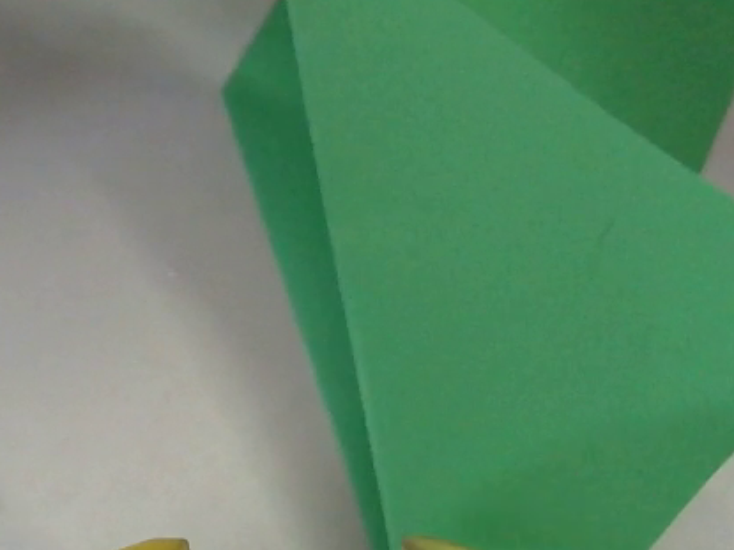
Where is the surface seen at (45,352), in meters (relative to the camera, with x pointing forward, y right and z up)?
(0.139, -0.068, -0.016)

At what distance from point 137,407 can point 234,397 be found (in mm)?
20

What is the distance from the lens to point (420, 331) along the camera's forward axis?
0.137 metres

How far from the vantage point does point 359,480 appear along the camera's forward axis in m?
0.127

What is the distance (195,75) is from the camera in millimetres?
161

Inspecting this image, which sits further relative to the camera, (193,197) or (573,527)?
(193,197)

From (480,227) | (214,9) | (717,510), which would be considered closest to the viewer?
(717,510)

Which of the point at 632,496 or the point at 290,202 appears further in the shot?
the point at 290,202

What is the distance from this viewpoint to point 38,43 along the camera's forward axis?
167 millimetres

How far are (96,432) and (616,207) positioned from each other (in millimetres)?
112

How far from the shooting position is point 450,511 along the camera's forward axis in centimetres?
12.5

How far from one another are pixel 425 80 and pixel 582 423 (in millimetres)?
78

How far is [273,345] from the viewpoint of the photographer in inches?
5.41

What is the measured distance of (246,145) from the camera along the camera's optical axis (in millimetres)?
153

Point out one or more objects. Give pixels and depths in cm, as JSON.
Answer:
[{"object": "green sheet", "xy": [519, 292], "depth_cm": 13.9}]

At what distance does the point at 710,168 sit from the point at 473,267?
50 mm

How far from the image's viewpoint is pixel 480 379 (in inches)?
5.24

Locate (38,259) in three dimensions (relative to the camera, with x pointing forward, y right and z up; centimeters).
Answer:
(14.7, -7.3, 0.4)
